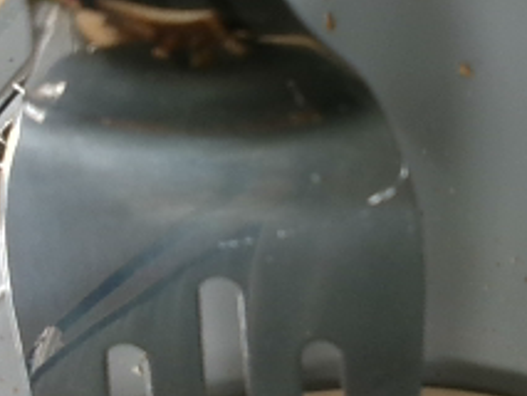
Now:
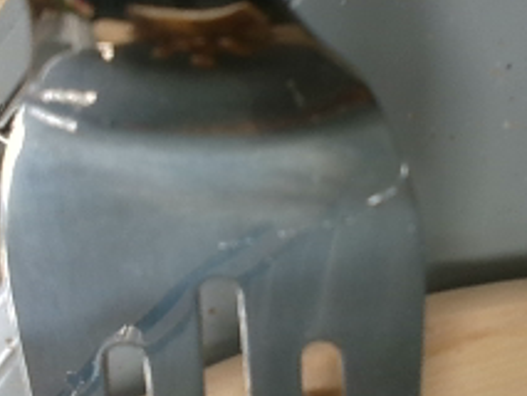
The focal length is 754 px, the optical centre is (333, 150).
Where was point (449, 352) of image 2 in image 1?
out of view
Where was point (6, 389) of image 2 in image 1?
out of view
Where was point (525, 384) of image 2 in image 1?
out of view
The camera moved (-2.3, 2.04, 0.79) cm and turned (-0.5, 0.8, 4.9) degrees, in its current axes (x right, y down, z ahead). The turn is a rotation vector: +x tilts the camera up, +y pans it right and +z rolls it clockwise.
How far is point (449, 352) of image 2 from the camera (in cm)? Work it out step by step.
In image 1: out of view, so can't triangulate
Estimated depth: about 13.0 cm
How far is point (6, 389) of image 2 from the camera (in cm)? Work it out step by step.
In image 1: out of view, so can't triangulate
Estimated depth: about 14.2 cm
